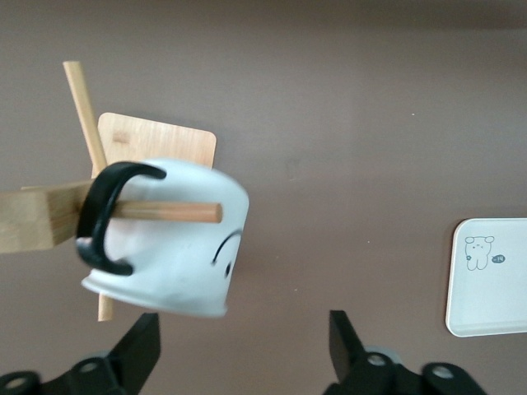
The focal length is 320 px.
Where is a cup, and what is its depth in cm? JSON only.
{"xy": [170, 267], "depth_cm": 18.1}
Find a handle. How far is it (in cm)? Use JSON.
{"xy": [107, 187], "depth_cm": 14.8}
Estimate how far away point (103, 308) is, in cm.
23.3
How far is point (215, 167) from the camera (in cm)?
47.4
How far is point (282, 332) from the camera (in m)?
0.53
